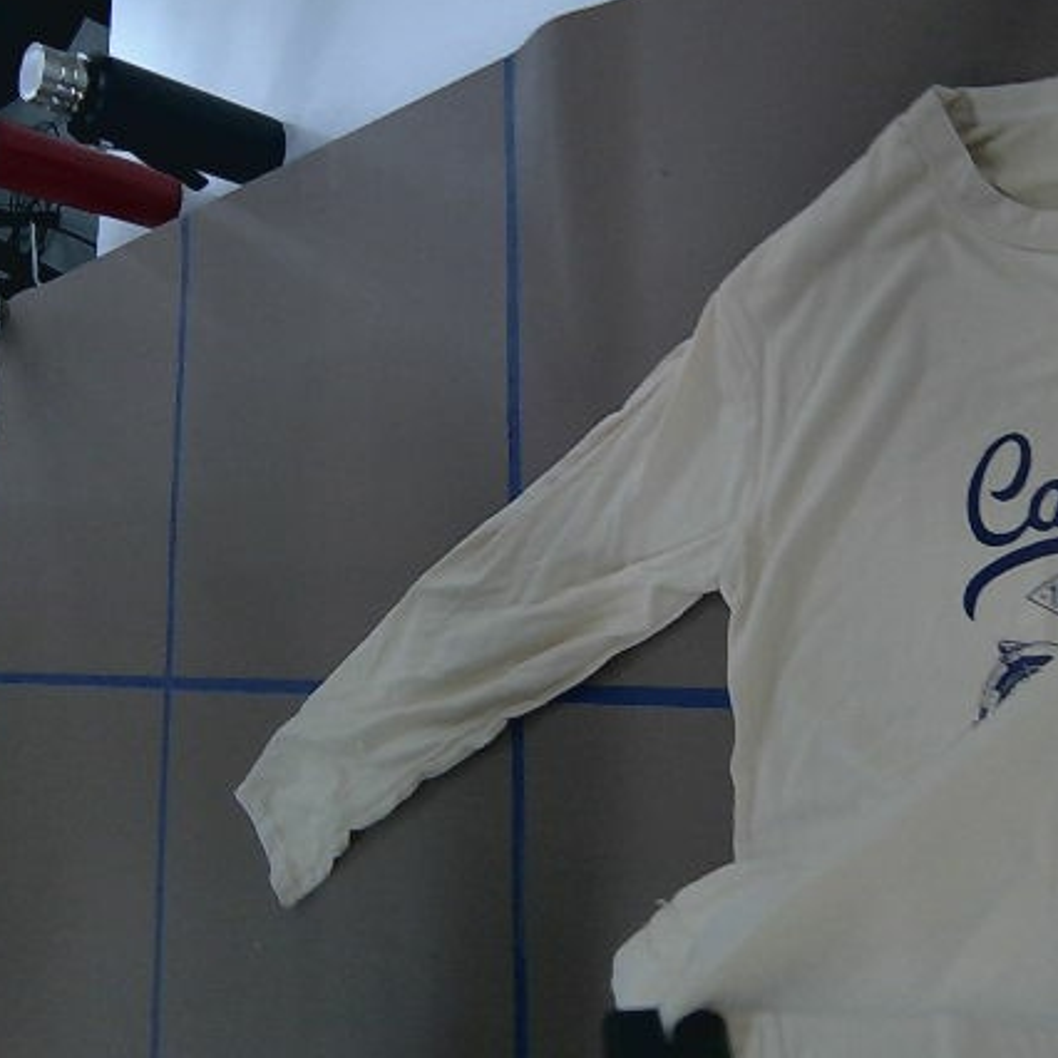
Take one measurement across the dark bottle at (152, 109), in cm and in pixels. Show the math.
Real size ≈ 7.1 cm
Opposite edges: (135, 153), (165, 77)
Size in pixels = √((165 - 135)² + (153 - 77)²) = 82 px
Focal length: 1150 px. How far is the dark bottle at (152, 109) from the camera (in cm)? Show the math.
Distance = focal length × real size / size in pixels = 1150 × 7.1 / 82 = 99.6 cm
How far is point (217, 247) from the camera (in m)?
0.97
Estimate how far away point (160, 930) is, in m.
0.90
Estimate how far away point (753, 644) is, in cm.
56.3
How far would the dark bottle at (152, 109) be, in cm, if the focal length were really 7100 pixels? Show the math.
Distance = focal length × real size / size in pixels = 7100 × 7.1 / 82 = 614.8 cm
